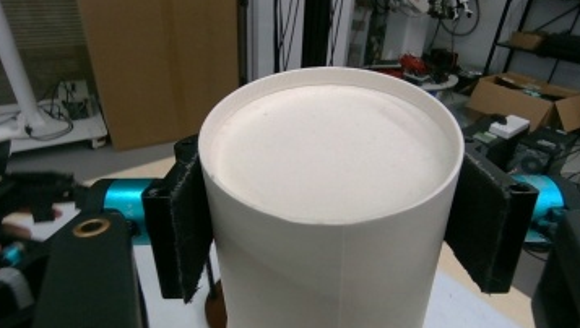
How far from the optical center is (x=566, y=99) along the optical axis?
219.4cm

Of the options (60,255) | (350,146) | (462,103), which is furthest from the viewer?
(462,103)

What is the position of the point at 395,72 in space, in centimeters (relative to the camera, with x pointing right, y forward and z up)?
(90.5, 303.3, 78.5)

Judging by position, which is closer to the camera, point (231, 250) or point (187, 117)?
point (231, 250)

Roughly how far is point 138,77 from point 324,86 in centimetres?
194.0

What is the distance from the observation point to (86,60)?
215.6cm

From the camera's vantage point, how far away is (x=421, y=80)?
286.2 cm

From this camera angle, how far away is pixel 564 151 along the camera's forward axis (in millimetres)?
1513

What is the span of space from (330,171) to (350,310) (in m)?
0.031

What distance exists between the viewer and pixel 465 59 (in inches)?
129.34

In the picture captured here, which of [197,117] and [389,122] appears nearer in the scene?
[389,122]

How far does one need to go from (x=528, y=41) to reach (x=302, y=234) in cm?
325.3

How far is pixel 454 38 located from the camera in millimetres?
3321

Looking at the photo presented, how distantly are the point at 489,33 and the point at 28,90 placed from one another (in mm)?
3431

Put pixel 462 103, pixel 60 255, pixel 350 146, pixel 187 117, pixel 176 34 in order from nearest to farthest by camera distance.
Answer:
pixel 60 255 < pixel 350 146 < pixel 176 34 < pixel 187 117 < pixel 462 103

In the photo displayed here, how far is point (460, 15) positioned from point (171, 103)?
2514 mm

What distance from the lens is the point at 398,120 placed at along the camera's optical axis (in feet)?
0.295

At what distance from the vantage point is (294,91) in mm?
104

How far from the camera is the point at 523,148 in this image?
151.0 cm

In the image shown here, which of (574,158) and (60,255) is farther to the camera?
(574,158)

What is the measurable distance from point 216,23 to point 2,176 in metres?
1.736

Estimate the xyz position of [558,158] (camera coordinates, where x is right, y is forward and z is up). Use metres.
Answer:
(1.142, 1.477, 0.024)

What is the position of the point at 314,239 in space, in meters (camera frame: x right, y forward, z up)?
(0.005, 0.065, -0.014)
